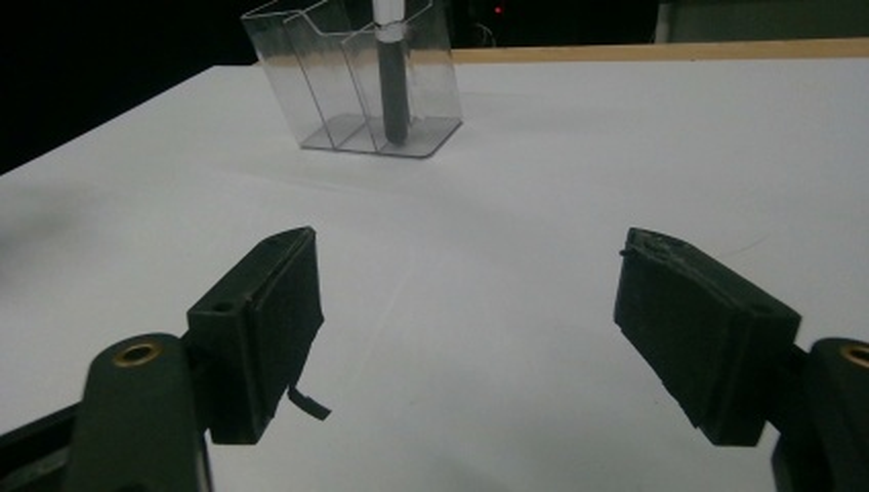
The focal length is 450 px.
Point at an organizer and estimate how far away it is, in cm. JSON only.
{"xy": [314, 37], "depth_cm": 27.7}
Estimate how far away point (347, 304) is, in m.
0.216
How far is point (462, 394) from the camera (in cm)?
16.7
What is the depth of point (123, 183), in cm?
38.3
